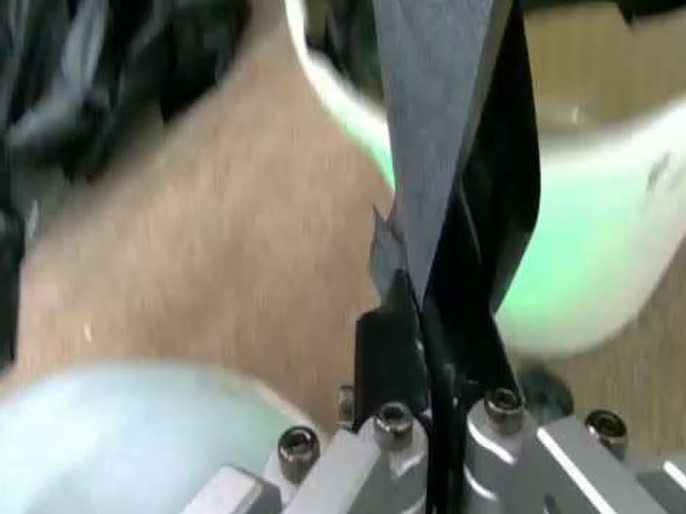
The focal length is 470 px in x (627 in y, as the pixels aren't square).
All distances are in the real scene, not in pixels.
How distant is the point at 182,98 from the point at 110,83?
9.0 cm

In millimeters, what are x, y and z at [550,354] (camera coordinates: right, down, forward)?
(166, 58, 361)

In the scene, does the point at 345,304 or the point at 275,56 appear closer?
the point at 345,304

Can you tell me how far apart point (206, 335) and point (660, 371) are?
0.452 m

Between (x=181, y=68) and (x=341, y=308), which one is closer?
(x=341, y=308)

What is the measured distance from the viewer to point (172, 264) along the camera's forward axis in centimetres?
60.5

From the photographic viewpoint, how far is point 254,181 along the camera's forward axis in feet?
1.918

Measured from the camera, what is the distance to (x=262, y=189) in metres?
0.575

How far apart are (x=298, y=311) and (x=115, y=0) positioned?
0.400 meters

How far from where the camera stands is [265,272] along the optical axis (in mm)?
540

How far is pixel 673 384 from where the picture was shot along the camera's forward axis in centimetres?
34.4

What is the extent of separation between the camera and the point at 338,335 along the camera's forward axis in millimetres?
480

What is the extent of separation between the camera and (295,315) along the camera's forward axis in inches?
19.99

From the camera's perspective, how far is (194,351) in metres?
0.546

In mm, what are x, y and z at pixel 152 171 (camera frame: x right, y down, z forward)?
(-264, -89, 666)

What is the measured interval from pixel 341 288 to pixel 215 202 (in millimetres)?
206

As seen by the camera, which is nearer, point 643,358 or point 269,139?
point 643,358

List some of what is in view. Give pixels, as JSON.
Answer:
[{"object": "bin", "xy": [597, 257]}, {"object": "bag", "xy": [448, 128]}]
